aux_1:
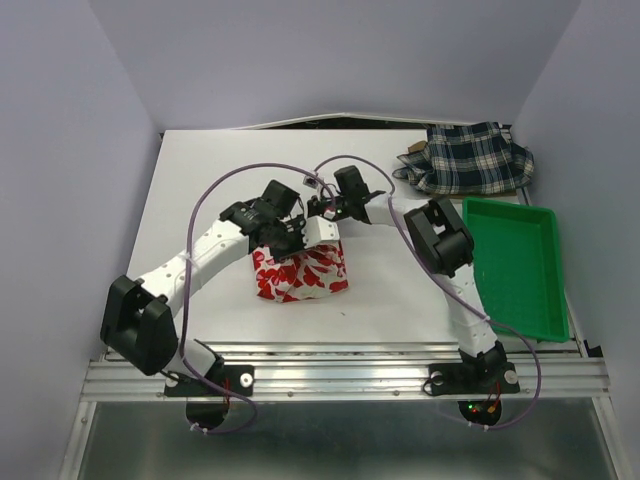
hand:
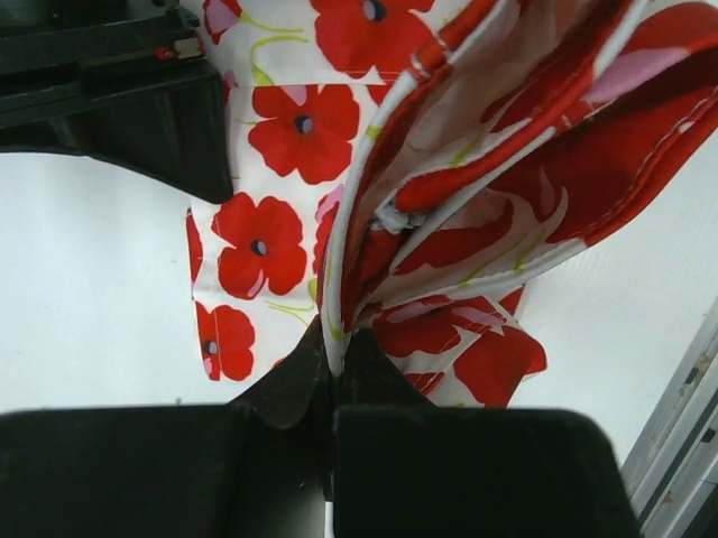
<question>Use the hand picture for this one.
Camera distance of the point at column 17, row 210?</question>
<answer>approx. 0.299 m</answer>
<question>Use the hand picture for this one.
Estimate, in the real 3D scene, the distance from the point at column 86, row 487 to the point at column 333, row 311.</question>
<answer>approx. 0.083 m</answer>
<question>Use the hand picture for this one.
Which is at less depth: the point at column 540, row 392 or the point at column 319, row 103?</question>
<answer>the point at column 319, row 103</answer>
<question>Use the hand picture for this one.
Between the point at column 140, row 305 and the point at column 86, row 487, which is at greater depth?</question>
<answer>the point at column 140, row 305</answer>
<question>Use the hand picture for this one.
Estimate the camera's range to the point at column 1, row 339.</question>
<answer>approx. 0.349 m</answer>
